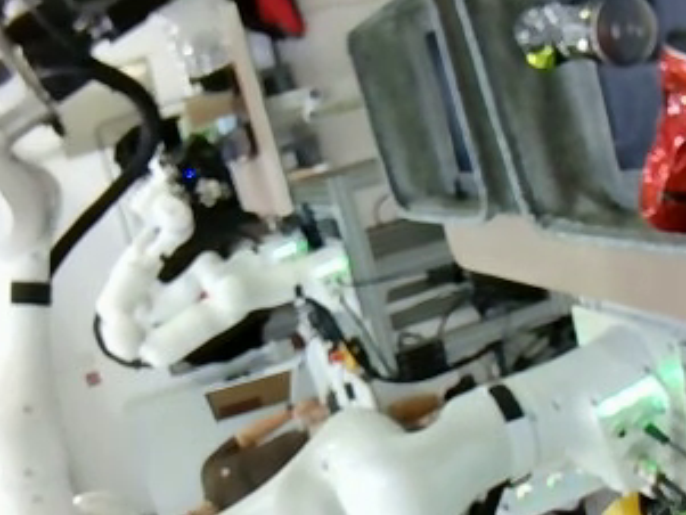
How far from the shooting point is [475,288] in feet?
9.02

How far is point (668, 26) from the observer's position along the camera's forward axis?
0.50 m

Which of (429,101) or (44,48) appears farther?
(429,101)

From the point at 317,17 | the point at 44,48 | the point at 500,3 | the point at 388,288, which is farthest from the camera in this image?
the point at 317,17

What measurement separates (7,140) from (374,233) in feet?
5.98

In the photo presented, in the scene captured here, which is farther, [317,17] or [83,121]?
[83,121]

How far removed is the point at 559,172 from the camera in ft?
2.08

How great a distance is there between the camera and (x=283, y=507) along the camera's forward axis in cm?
82.2

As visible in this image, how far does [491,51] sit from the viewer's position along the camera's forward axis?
2.017 ft

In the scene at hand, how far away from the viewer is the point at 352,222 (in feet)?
7.85

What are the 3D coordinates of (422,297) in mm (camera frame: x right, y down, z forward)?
(258, 128, 2699)

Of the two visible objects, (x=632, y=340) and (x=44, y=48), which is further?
(x=632, y=340)

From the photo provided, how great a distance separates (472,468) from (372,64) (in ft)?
1.52

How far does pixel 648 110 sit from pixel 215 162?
2.16 meters

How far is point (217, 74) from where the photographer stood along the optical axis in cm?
252.3

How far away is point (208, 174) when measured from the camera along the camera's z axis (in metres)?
2.59

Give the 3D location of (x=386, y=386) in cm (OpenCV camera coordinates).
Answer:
(12.7, 38.2, 246.0)

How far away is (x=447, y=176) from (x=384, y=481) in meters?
0.36

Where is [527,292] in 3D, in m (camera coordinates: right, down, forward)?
(0.616, 0.114, 2.742)

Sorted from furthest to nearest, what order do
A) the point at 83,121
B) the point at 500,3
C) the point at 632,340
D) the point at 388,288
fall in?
the point at 83,121 > the point at 388,288 > the point at 632,340 > the point at 500,3

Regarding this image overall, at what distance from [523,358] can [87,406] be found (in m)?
4.02

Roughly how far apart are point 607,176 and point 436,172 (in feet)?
1.17

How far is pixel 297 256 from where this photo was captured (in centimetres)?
252.6
